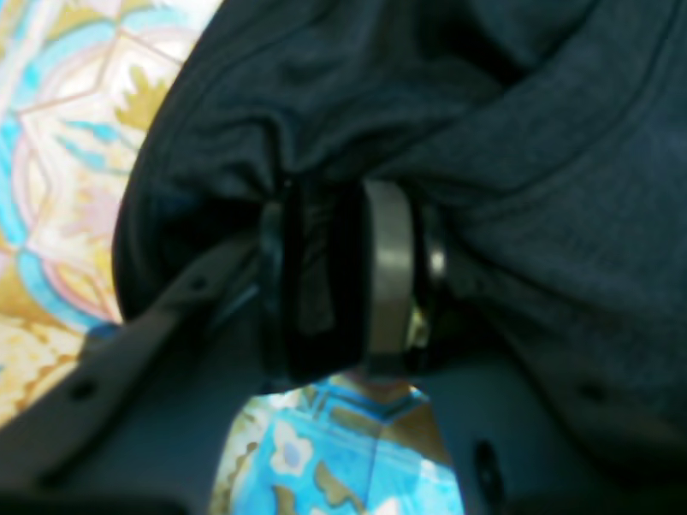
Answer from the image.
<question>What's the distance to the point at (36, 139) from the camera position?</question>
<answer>10.9 cm</answer>
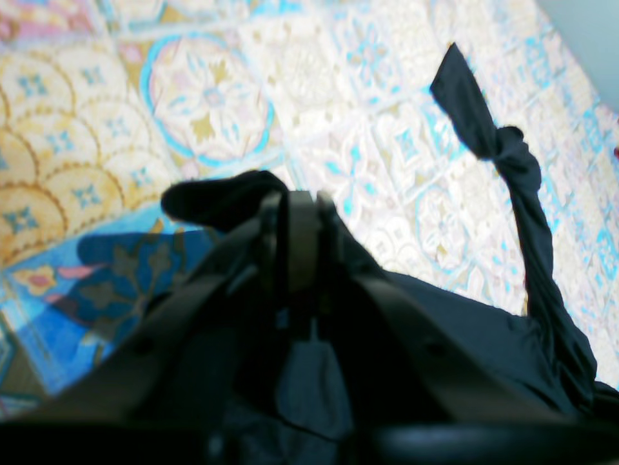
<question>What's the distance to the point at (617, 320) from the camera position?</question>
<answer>60.7 cm</answer>
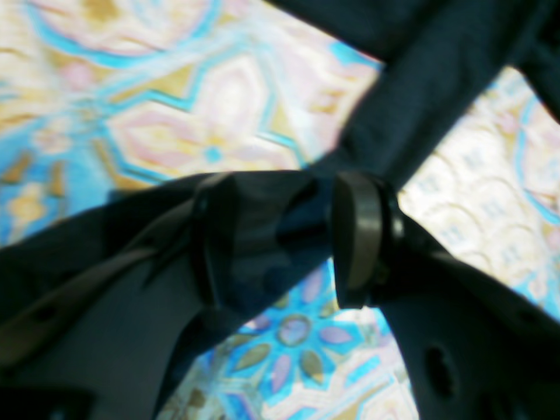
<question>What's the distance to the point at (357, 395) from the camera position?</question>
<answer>15.2 cm</answer>
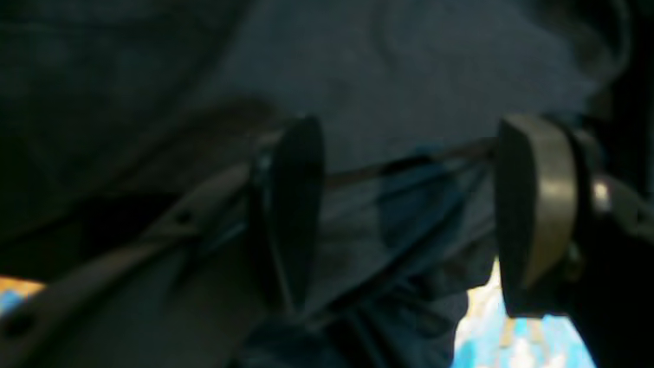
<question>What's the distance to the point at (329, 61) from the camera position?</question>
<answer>15.8 cm</answer>
